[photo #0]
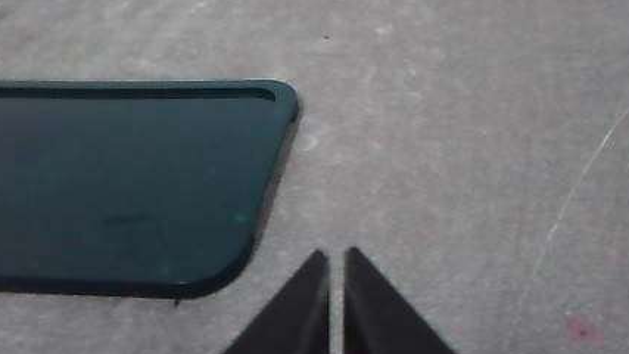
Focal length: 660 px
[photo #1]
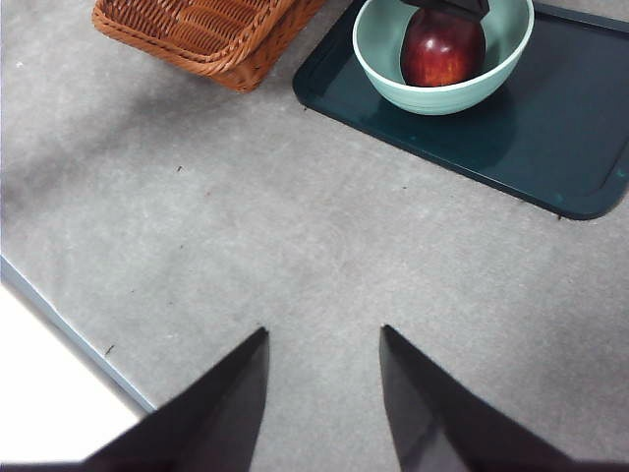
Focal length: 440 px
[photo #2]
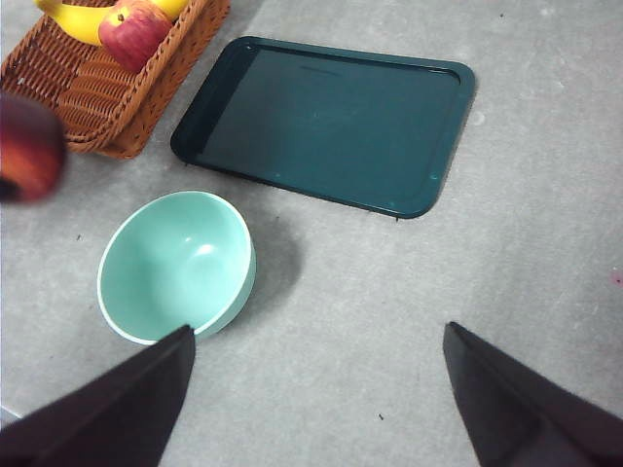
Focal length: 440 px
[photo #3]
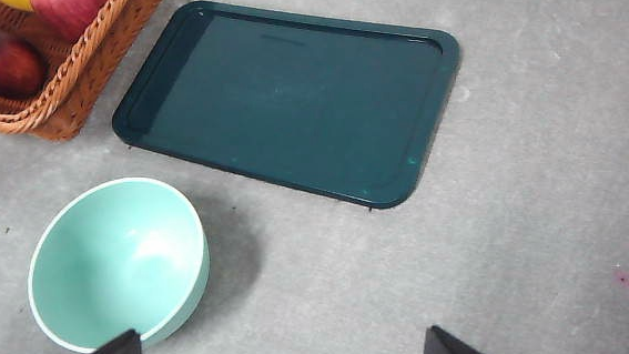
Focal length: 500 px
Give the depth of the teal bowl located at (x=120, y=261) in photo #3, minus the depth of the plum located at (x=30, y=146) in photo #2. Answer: 6.3 inches
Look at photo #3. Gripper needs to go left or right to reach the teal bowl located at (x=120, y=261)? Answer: left
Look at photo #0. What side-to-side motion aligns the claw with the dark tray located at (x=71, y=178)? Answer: left: 5.3 inches
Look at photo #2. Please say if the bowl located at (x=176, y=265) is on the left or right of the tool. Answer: left
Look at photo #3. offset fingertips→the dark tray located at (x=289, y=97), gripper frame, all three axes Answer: right: 0.2 inches / up: 0.8 inches / forward: 12.6 inches
